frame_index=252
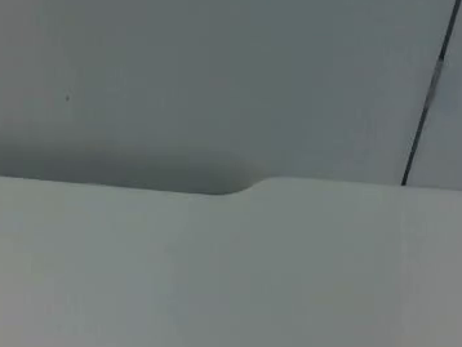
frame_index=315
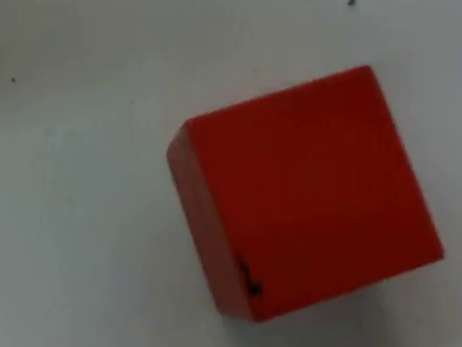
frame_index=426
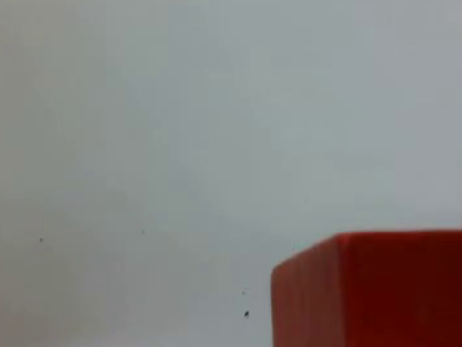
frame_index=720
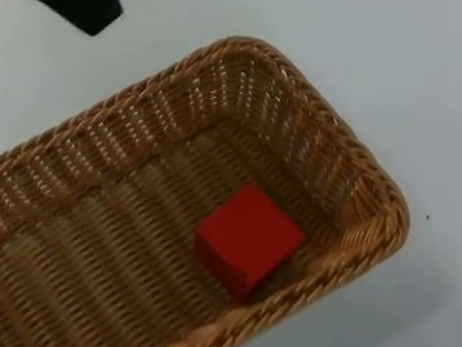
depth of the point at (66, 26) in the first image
About 60.1 centimetres from the camera.

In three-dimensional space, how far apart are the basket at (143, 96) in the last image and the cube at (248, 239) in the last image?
Straight line: 12.7 centimetres.

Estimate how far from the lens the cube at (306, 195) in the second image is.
18.7 centimetres, roughly.

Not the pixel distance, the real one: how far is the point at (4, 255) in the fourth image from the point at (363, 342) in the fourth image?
Roughly 24.9 centimetres.

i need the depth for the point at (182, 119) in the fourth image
That's 57.5 centimetres.

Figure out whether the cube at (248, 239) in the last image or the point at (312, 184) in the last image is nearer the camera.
Should be the cube at (248, 239) in the last image.

